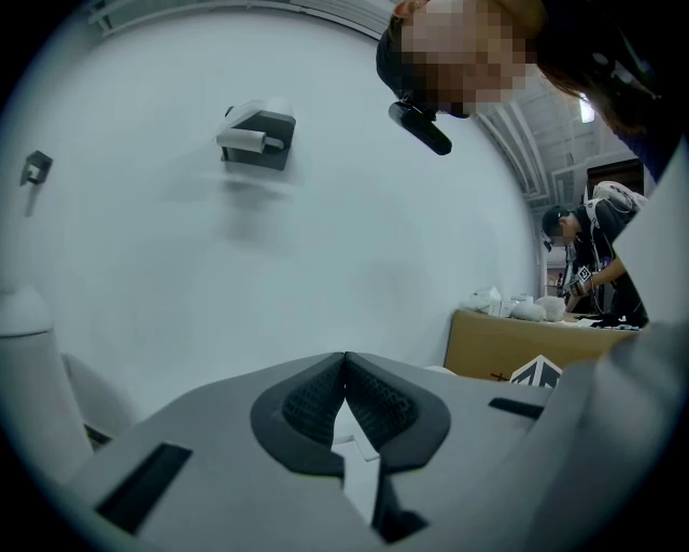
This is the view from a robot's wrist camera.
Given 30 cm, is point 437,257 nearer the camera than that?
No.

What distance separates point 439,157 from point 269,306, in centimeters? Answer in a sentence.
The 3D distance between point 439,157 and point 269,306 comes to 93.7 cm.

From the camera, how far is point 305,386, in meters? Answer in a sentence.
Seen from the camera, point 305,386 lies at a depth of 0.068 m.

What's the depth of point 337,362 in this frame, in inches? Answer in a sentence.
In this image, the depth of point 337,362 is roughly 3.8 in.

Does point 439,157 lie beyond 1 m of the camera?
No.

